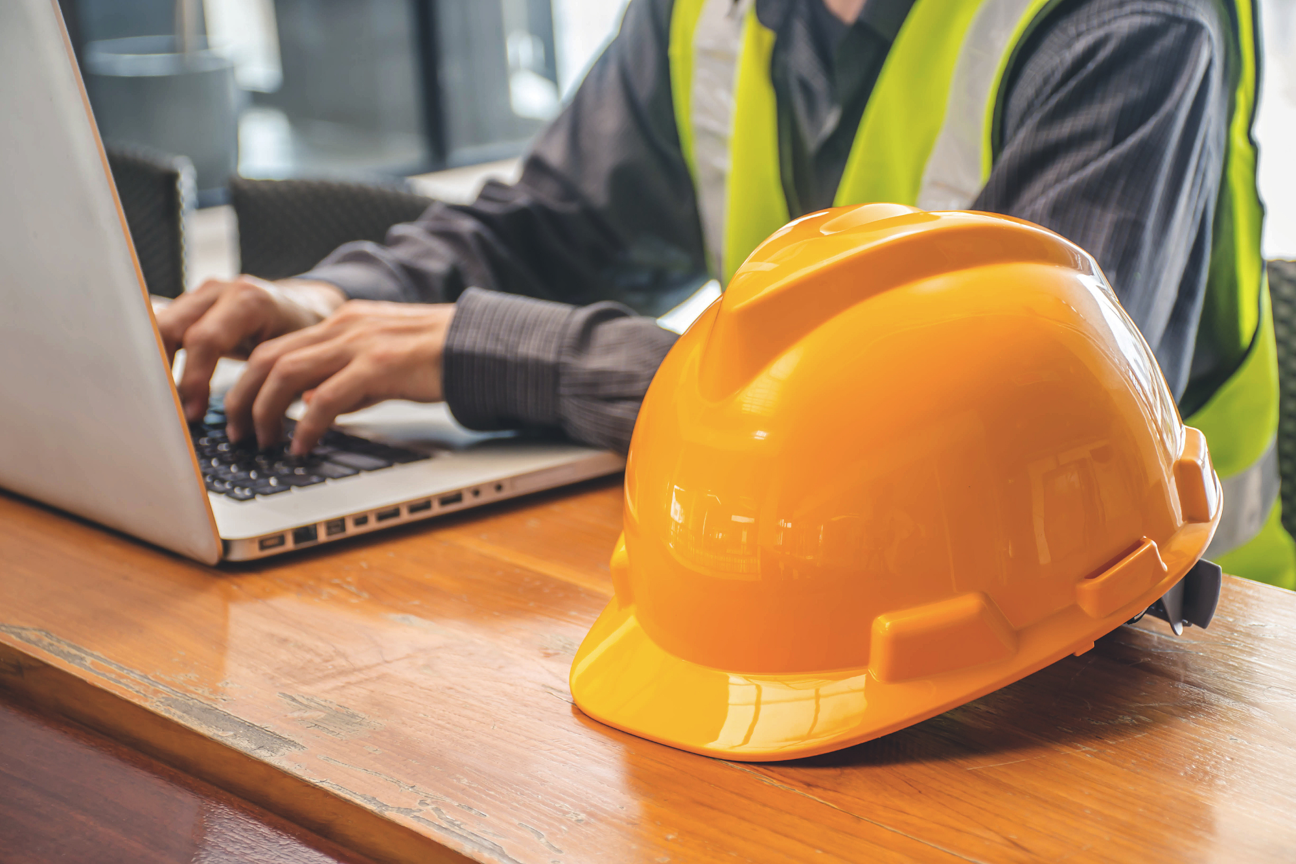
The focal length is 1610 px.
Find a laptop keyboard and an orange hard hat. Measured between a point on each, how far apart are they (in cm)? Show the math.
Laptop keyboard: pixel (277, 462), depth ~ 88.4 cm
Orange hard hat: pixel (888, 489), depth ~ 62.3 cm
Gap across the image ~ 29.6 cm
Depth gap = 88.4 - 62.3 = 26.1 cm
Distance = sqrt(gap across the image**2 + depth gap**2) = sqrt(29.6**2 + 26.1**2) = 39.5 cm
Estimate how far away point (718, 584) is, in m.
0.651
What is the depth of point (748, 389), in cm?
64.1
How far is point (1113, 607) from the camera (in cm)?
64.2
